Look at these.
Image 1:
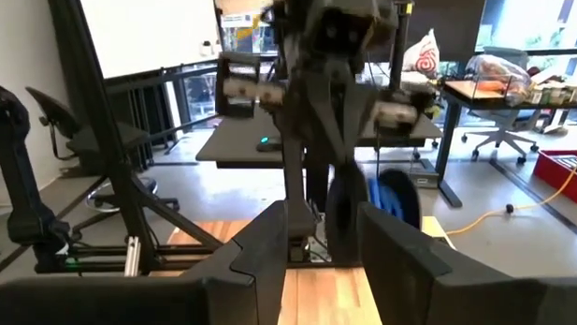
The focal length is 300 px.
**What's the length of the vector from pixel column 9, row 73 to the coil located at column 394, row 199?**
10.3 feet.

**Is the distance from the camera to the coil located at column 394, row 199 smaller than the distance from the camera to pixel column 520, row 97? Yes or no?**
Yes.

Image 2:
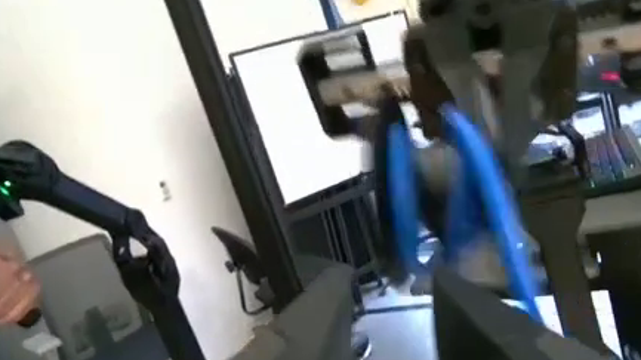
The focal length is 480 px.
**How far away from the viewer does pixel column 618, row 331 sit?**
2.6 feet.

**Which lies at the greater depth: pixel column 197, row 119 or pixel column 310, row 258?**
Pixel column 197, row 119.

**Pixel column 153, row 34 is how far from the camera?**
9.8 feet.

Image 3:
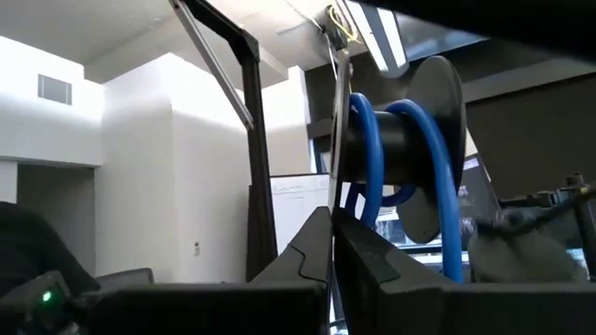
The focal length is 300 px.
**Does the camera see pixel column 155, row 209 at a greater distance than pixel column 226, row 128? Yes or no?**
No.

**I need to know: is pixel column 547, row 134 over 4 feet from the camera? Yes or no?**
Yes.

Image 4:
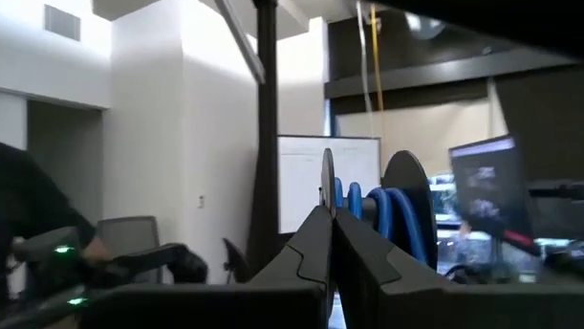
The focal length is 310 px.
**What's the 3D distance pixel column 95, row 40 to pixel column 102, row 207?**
5.4 feet.

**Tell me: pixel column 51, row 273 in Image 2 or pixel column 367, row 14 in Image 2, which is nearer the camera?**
Pixel column 51, row 273 in Image 2.

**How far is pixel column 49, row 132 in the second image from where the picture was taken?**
9.3 feet.

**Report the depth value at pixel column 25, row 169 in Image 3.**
8.8 feet.

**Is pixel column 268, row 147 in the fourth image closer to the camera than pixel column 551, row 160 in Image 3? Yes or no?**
Yes.

